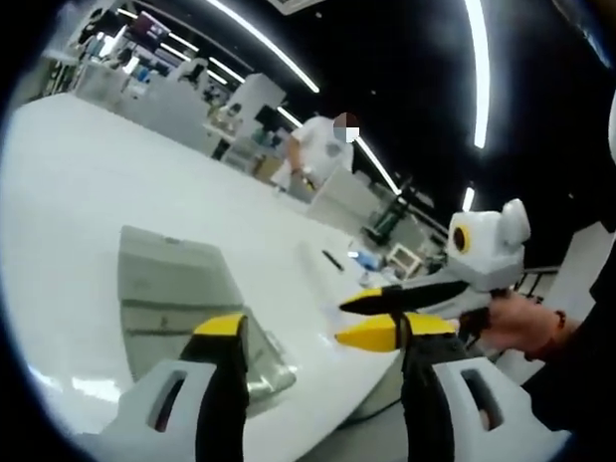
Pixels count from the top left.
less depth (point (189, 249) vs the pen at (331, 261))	Point (189, 249).
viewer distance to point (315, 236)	0.968 m.
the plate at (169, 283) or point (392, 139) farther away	Point (392, 139).
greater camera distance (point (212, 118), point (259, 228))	Point (212, 118).
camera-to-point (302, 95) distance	4.278 m.
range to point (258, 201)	0.897 m.
